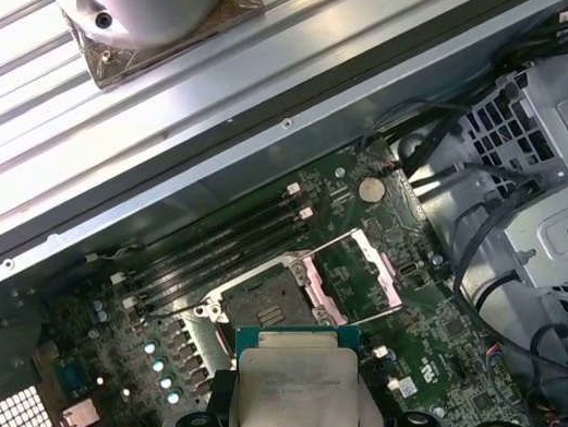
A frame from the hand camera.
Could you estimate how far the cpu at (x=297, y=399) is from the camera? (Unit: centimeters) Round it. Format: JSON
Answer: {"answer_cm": 15}
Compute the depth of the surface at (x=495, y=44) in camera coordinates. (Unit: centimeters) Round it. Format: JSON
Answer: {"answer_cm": 27}
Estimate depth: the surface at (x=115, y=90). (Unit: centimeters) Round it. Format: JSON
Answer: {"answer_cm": 37}
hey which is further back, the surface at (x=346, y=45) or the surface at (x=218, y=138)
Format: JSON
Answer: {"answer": "surface at (x=346, y=45)"}
